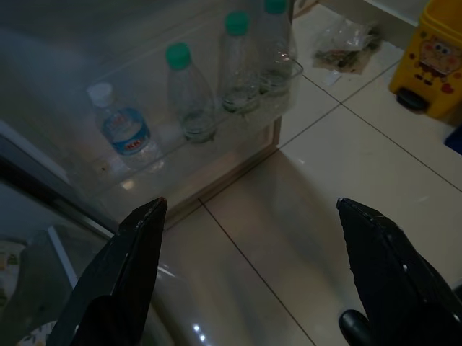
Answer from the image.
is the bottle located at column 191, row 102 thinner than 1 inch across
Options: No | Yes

No

